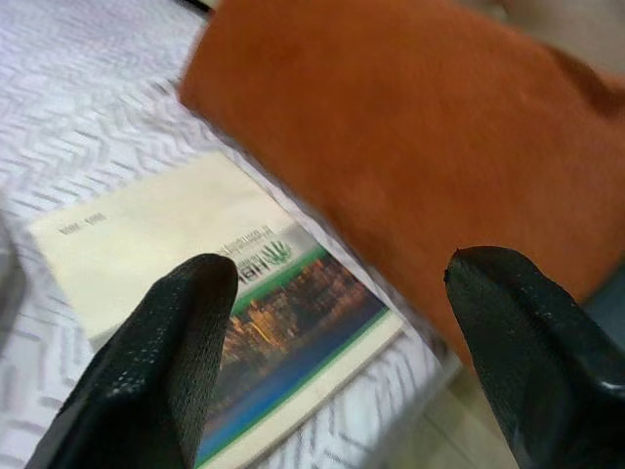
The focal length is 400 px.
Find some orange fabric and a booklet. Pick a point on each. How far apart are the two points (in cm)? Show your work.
Orange fabric: at (437, 132), depth ≈ 29.6 cm
Booklet: at (307, 324), depth ≈ 32.5 cm
Offset in the image plane ≈ 18.1 cm
Depth offset = 32.5 - 29.6 = 2.9 cm
Total distance = sqrt(offset in the image plane^2 + depth offset^2) = sqrt(18.1^2 + 2.9^2) = 18.3 cm
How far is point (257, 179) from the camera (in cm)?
43.7
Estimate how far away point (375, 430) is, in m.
0.297
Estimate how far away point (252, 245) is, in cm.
37.2
